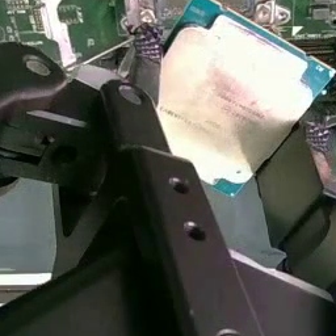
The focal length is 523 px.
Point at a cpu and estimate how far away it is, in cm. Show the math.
Pixel: (239, 108)
Endpoints: (161, 61), (287, 135)
Span in the image = √((287 − 161)² + (135 − 61)²) = 146 px
True span ≈ 4.2 cm
Depth = focal length × true span ÷ span in the image = 523 × 4.2 ÷ 146 = 15.0 cm
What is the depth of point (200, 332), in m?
0.061
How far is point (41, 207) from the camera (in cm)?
27.9
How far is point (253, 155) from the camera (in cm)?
15.5
